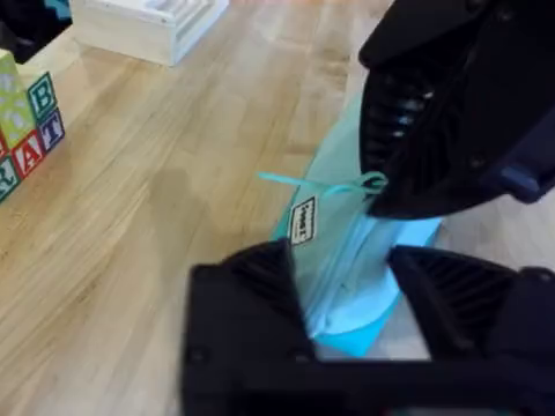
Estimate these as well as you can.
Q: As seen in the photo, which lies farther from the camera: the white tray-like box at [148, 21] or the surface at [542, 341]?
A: white tray-like box at [148, 21]
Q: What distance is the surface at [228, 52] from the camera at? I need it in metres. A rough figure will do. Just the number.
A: 0.47
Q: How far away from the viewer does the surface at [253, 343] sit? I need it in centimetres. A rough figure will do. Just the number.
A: 11
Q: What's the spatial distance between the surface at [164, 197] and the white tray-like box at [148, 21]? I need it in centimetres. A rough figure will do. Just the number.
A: 20
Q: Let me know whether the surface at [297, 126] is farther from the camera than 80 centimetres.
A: no
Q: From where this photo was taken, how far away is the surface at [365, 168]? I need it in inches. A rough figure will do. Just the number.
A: 8
